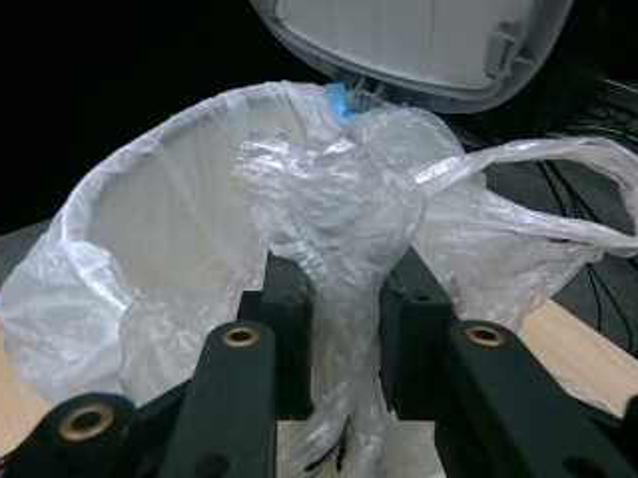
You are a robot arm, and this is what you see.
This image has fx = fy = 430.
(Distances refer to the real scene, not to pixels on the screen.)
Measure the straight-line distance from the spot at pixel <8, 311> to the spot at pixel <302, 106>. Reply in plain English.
That's roughly 21.0 cm.

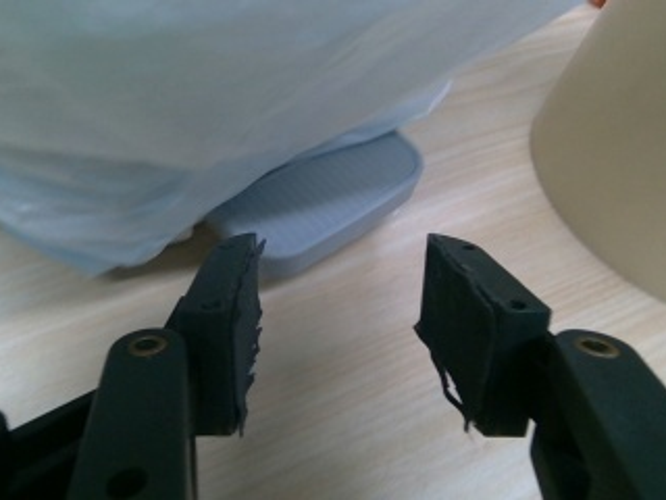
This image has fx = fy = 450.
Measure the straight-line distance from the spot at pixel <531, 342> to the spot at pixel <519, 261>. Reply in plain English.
That's roughly 10.8 cm.

